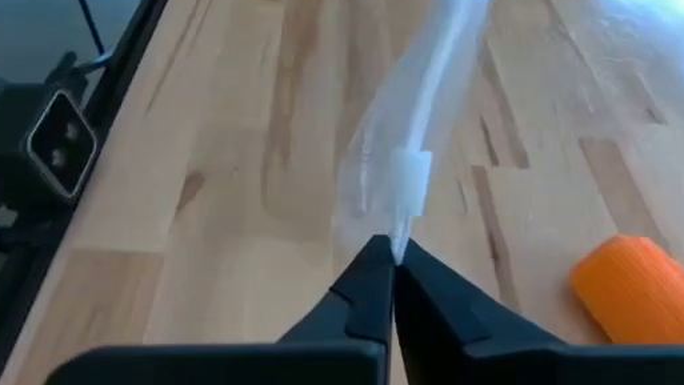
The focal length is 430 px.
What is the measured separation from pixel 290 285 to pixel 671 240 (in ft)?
0.772

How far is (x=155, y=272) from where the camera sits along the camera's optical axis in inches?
8.57

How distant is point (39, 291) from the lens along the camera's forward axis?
207mm

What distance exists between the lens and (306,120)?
0.292 meters

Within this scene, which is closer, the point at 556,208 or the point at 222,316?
the point at 222,316

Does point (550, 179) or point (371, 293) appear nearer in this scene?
point (371, 293)

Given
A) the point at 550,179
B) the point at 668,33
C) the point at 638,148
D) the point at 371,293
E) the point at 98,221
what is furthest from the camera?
the point at 668,33

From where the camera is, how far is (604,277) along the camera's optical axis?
8.07 inches

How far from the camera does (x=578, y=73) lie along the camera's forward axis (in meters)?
0.357

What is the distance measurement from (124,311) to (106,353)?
192 millimetres

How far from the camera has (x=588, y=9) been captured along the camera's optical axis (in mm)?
423

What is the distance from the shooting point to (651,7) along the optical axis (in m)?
0.439

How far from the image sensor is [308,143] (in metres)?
0.280

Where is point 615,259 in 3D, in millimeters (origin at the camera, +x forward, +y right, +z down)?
(205, 132, 32)

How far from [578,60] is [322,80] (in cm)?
22.9

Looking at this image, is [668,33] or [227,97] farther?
[668,33]

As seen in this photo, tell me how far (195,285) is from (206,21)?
0.228 metres

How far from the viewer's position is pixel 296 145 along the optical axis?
277 mm

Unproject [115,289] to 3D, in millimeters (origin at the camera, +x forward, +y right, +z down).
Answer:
(210, -109, 47)

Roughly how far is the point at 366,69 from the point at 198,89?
12.5 cm

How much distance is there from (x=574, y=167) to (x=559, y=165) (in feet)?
0.035

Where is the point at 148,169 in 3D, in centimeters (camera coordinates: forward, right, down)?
(25.5, -11.3, -1.3)

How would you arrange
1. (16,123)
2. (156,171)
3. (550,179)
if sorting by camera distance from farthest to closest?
(550,179)
(156,171)
(16,123)
